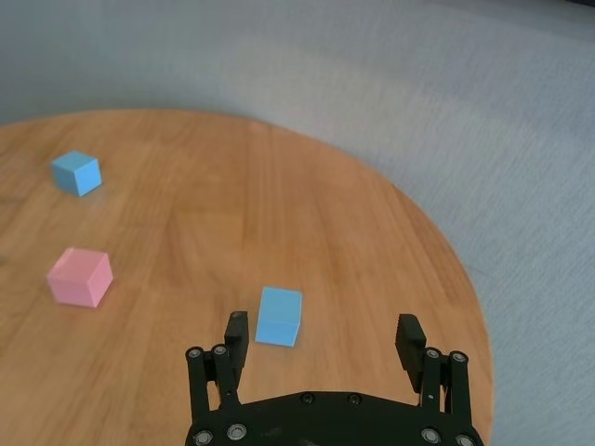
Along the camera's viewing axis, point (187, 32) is 0.551 m out.
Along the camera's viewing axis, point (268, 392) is 0.249 m out.
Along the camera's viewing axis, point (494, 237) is 0.525 m out.
